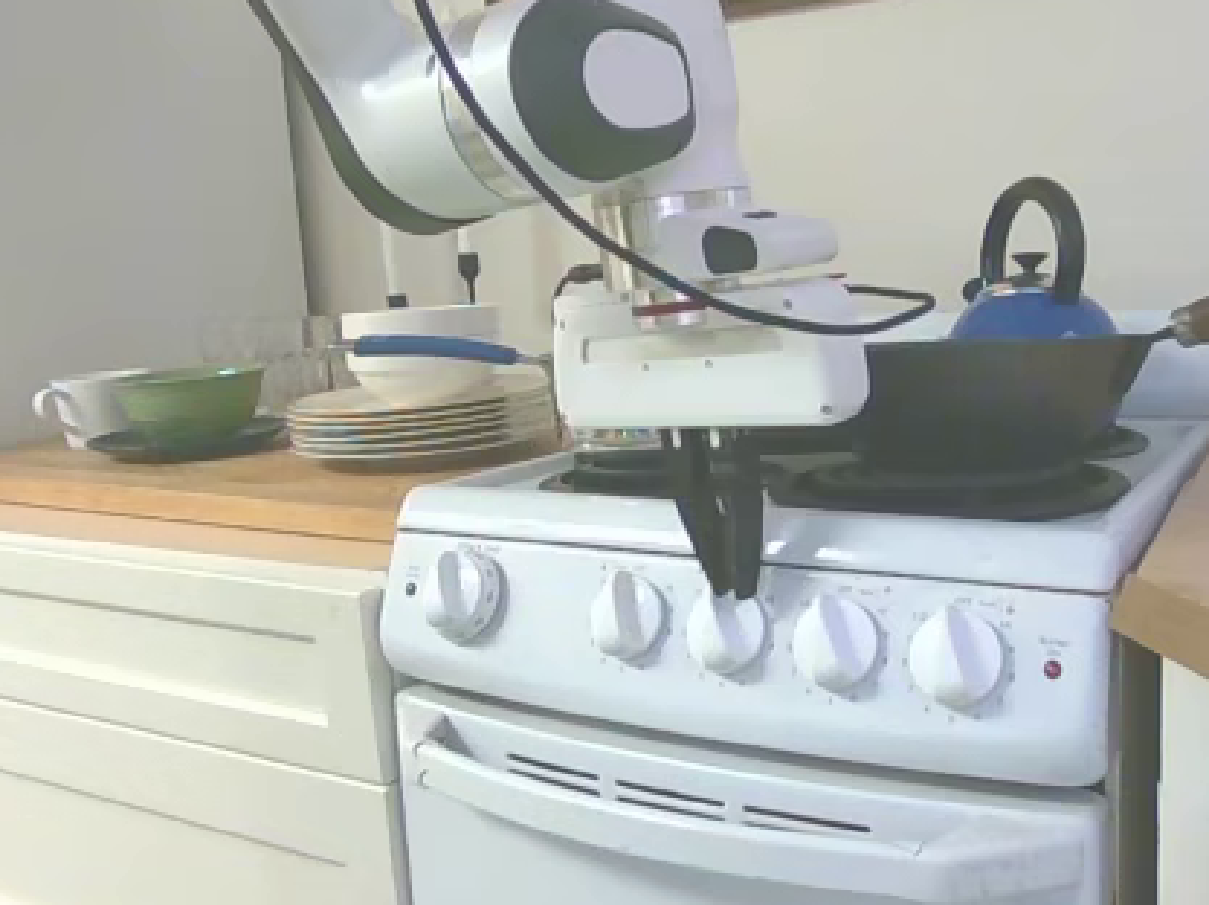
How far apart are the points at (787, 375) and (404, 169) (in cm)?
21.1
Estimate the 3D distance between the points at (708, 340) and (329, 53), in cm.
23.2
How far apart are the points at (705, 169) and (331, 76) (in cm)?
18.6
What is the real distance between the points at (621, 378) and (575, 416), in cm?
4.7
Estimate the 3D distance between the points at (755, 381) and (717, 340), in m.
0.032
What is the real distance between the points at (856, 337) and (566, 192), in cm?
16.2
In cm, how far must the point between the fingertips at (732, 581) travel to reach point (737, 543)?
2.8
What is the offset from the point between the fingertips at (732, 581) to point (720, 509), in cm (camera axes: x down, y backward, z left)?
-4.3, 2.0, 0.6
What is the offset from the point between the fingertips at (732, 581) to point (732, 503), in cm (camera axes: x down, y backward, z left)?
-4.7, 2.6, -0.1
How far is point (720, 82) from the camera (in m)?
0.593
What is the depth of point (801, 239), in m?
0.573
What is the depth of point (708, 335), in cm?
61.1
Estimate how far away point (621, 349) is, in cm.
65.0
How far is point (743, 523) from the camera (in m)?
0.641
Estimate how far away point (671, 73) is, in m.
0.542
